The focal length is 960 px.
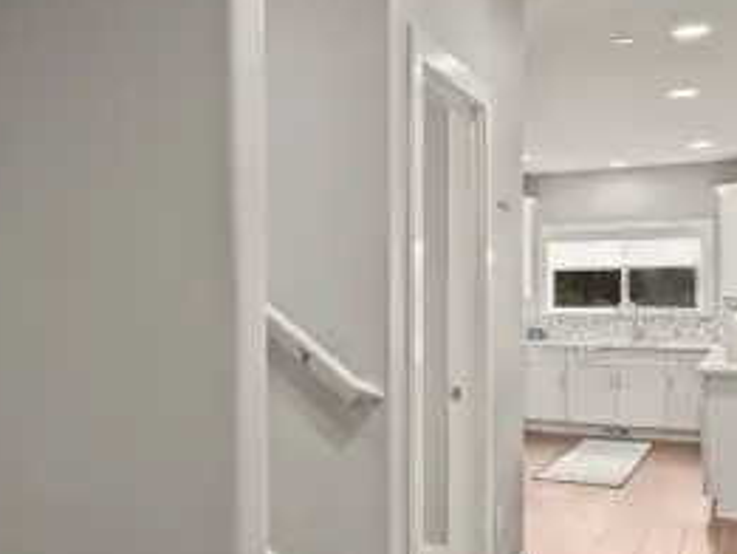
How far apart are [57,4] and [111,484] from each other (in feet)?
2.98

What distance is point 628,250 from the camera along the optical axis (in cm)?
1026

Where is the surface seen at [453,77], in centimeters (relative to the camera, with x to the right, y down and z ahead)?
(27, -66, 341)

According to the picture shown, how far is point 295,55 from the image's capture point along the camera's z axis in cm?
297

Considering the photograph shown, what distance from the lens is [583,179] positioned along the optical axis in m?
10.4

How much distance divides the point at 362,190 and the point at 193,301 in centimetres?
128

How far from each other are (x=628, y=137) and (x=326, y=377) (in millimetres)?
6338

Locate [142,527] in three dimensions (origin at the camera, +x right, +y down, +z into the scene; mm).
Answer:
(-406, 448, 1645)

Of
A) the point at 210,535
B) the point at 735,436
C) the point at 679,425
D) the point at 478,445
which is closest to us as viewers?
the point at 210,535

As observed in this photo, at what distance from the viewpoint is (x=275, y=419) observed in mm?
2900

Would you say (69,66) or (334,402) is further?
(334,402)

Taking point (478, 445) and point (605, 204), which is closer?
point (478, 445)

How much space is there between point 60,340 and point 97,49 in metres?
0.54

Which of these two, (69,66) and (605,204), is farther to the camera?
(605,204)

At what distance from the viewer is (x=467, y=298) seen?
3825 millimetres

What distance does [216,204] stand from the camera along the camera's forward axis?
1.64m

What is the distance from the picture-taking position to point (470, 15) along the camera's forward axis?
148 inches

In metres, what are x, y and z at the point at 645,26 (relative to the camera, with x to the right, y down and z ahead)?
(1.37, -1.25, 5.34)

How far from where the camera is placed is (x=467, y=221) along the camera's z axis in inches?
151

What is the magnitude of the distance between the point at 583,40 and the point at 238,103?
427cm

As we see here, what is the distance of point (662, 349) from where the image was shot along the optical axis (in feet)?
30.5

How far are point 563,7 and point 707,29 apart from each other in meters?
0.95

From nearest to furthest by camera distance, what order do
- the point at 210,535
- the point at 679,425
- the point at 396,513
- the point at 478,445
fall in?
the point at 210,535 < the point at 396,513 < the point at 478,445 < the point at 679,425
